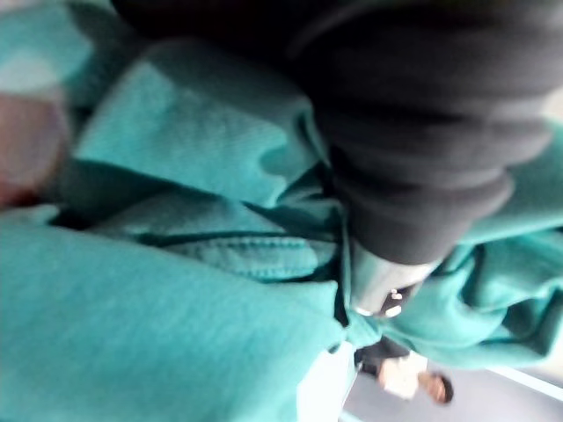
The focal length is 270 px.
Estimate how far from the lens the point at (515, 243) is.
8.4 cm
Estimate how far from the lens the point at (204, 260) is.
6.3 cm
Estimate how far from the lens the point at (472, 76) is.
4.1 cm
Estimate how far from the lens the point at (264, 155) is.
6.3 cm
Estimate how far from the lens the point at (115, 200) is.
6.5 cm
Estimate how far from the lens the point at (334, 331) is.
7.6 cm
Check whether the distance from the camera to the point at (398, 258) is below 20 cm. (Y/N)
Y
